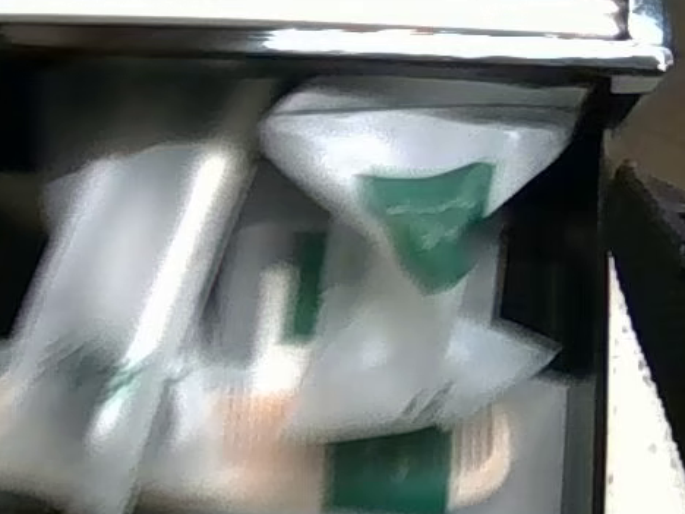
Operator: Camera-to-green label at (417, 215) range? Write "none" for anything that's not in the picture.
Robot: around 8.0 inches
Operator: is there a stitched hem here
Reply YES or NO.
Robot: NO
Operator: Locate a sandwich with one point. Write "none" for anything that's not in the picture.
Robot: none
